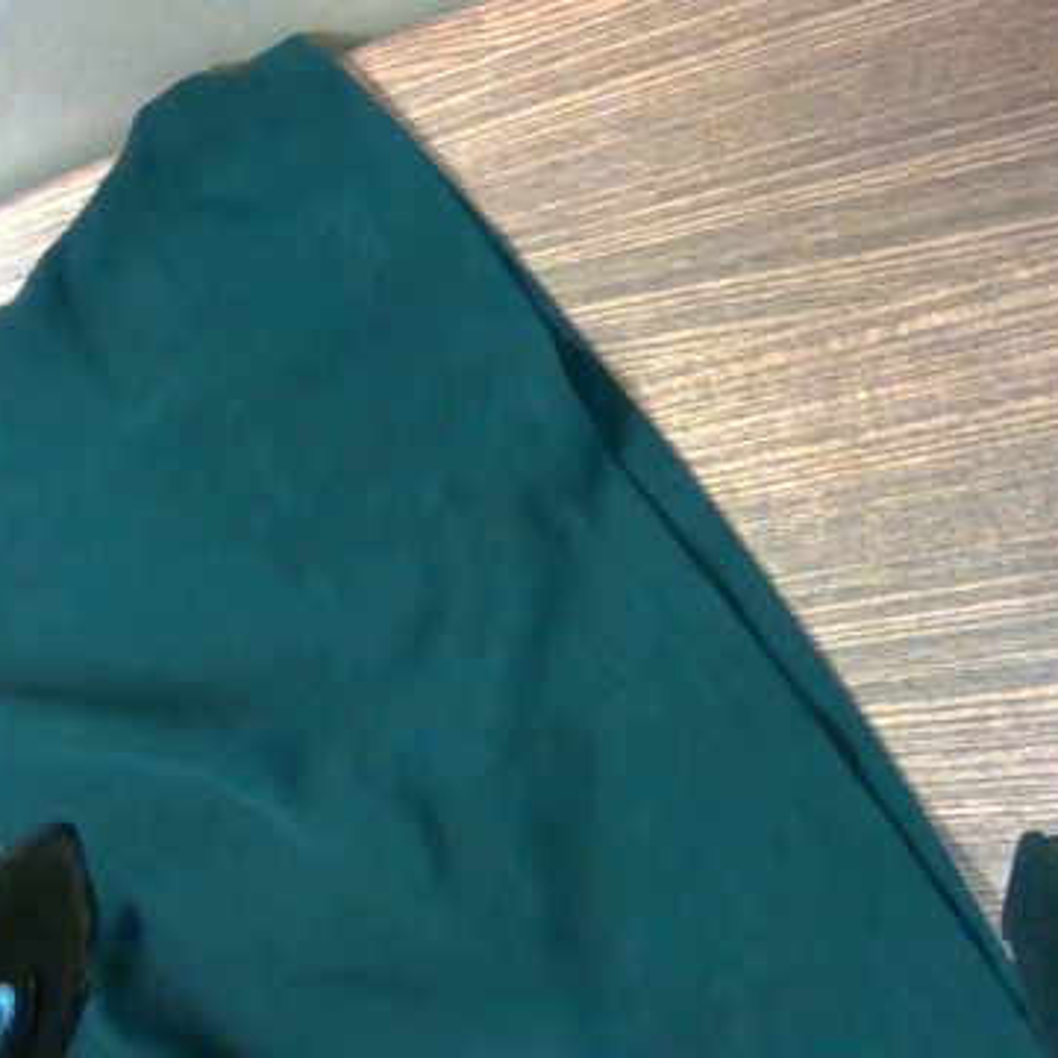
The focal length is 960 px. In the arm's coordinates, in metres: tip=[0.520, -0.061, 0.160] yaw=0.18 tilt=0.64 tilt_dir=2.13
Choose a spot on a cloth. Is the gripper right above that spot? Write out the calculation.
Cloth: at (263, 586)
Spot straight below the gripper: (742, 751)
Error right in the image ≈ -0.154 m
Error up in the image ≈ 0.048 m
Image right, in the arm's axes = (cos(yaw), sin(yaw)) = (cos(0.18), sin(0.18)) = (0.984, 0.179)
Image up, in the arm's axes = (-sin(yaw), cos(yaw)) = (-0.179, 0.984)
Move = error right × image right + error up × image up = -0.154 × (0.984, 0.179) + 0.048 × (-0.179, 0.984) = (-0.160, 0.020) m
Target = tip + move = (0.520, -0.061) + (-0.160, 0.020) = (0.360, -0.041) m
Length of the move = √((-0.160)² + 0.020²) = 0.161 m
Lined up (within 0.02 m)? 0.161 ≥ 0.02, so no
